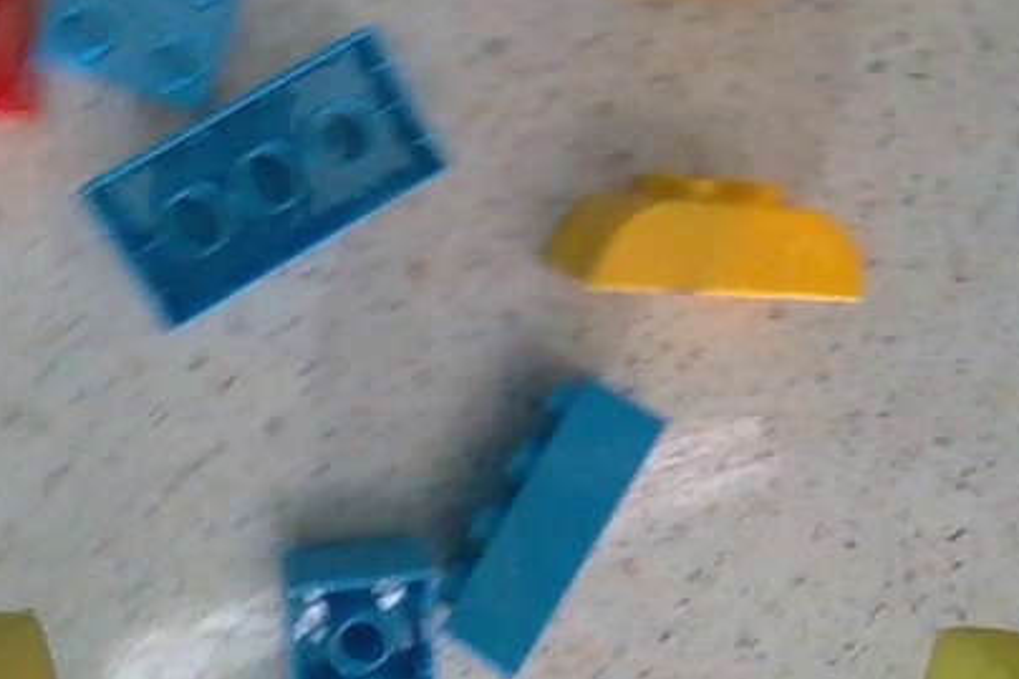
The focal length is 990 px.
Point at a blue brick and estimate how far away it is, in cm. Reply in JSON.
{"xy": [316, 150], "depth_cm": 19.1}
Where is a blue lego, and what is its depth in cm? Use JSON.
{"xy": [518, 561], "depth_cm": 20.5}
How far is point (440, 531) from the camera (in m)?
0.233
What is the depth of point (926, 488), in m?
0.265
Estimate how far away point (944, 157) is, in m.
0.249
